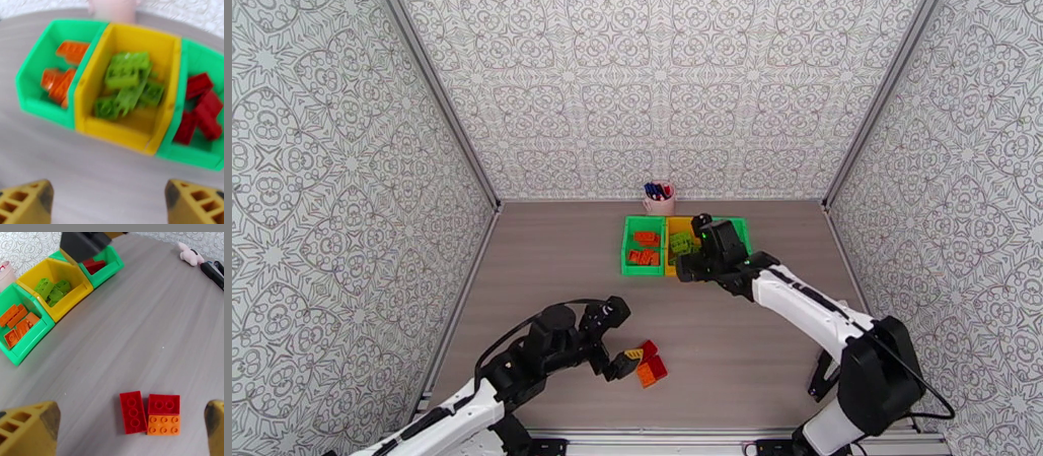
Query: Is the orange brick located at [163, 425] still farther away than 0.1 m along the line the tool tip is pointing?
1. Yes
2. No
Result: 2. No
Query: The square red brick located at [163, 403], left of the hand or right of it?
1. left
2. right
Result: 2. right
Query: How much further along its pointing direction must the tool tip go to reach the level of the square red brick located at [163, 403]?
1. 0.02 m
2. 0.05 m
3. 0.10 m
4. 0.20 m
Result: 3. 0.10 m
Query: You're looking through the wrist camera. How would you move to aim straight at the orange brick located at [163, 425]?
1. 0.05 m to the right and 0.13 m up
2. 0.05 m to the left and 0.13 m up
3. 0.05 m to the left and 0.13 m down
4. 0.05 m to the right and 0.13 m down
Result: 4. 0.05 m to the right and 0.13 m down
